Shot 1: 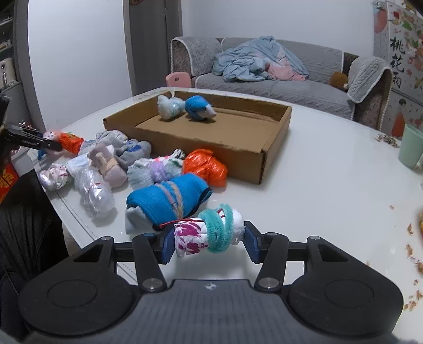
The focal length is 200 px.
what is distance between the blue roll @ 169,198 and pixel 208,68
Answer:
1661 millimetres
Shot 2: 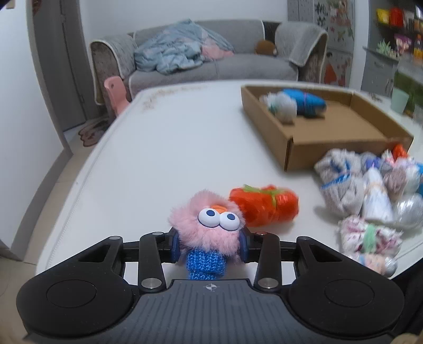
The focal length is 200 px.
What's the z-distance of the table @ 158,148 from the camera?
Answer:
312 millimetres
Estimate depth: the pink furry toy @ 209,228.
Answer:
122 millimetres
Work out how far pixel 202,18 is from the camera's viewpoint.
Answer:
1371 millimetres
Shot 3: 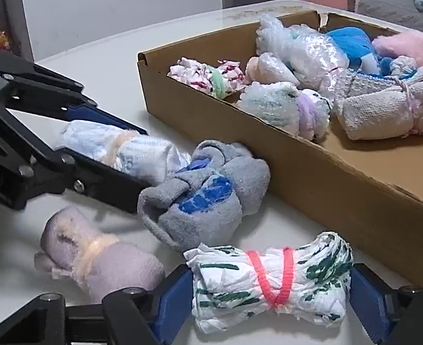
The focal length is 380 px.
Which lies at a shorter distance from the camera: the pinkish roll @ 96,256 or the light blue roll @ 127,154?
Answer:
The pinkish roll
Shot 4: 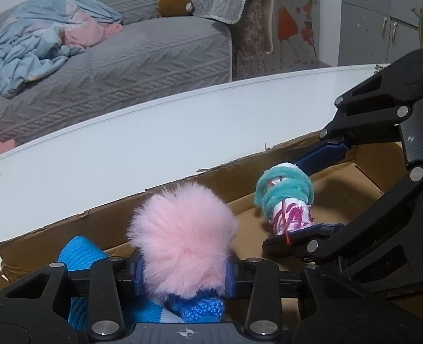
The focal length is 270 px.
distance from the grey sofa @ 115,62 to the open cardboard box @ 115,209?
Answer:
899 millimetres
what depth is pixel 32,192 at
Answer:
244 millimetres
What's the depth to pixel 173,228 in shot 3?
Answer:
160 millimetres
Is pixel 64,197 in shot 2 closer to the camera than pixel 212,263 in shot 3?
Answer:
No
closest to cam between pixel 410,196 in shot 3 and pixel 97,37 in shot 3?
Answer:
Pixel 410,196 in shot 3
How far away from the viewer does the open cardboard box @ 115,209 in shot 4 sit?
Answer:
164 millimetres
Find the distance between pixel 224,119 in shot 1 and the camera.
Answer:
422 millimetres
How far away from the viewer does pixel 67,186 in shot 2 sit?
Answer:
1009 millimetres
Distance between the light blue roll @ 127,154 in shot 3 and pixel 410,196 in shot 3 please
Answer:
141 millimetres
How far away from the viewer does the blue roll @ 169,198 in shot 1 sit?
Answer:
174 millimetres
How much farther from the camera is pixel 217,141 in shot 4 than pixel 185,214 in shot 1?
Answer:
96 millimetres
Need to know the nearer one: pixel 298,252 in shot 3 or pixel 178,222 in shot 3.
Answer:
Pixel 298,252 in shot 3
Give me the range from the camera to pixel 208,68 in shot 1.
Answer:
1508 millimetres
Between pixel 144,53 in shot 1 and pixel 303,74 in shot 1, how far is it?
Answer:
1809 millimetres
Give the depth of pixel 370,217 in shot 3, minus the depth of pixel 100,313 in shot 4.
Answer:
99 millimetres
